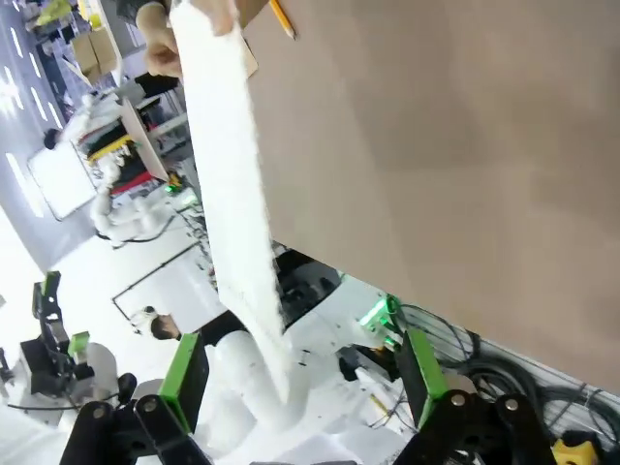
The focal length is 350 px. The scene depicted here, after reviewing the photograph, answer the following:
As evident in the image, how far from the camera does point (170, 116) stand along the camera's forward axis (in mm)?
3902

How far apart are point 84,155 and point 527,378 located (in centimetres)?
461.1

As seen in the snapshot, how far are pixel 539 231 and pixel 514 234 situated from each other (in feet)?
0.08

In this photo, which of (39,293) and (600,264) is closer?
(600,264)

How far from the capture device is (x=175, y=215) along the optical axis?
241.1 cm

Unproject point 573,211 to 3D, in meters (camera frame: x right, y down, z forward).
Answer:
(0.164, -0.018, 0.176)

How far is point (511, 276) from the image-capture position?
0.25 meters

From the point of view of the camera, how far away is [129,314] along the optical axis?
101.01 inches

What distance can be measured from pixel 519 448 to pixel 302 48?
0.34 metres

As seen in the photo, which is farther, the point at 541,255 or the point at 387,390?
the point at 387,390

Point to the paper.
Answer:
(232,194)

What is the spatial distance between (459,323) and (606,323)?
0.585 feet

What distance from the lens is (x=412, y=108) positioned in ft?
0.81

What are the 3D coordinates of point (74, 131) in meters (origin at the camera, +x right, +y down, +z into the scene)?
(-2.535, -1.168, 3.069)

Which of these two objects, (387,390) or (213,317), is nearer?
(387,390)

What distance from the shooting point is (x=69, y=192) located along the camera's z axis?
390.8 cm

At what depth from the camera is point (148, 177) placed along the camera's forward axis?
3.63 metres

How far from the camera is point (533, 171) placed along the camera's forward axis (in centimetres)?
18.9
